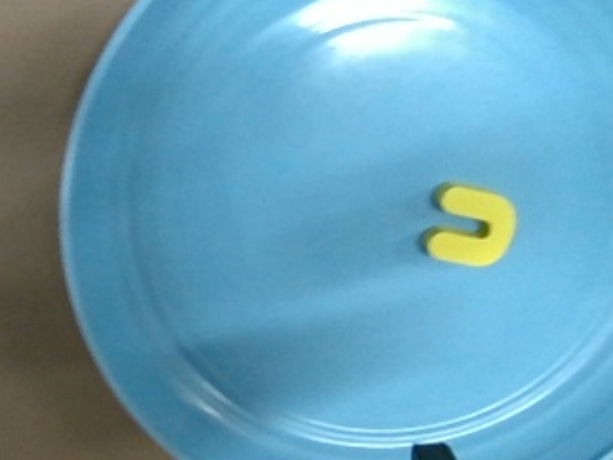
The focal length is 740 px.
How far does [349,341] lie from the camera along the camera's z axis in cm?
24.1

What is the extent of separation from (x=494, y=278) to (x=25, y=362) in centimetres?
15.4

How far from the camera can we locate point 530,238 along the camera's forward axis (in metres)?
0.24

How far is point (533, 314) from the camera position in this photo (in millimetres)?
244

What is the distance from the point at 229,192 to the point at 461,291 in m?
0.08

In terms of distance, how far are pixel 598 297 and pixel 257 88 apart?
0.13 m

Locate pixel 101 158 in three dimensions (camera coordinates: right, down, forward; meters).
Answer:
(-0.057, -0.020, 0.201)

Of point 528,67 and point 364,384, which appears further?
point 364,384

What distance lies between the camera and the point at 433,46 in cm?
21.8

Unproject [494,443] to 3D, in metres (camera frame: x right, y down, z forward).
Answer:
(0.060, 0.069, 0.248)

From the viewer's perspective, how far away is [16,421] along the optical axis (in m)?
0.24

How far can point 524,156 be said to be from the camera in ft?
0.75

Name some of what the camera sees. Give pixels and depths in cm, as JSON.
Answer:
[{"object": "small yellow letter", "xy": [497, 225], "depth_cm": 22.9}]

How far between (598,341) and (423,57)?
0.11 metres

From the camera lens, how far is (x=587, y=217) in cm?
23.6

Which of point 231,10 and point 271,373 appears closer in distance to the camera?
point 231,10

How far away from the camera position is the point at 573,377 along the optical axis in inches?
9.70

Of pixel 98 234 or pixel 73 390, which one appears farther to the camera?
pixel 73 390
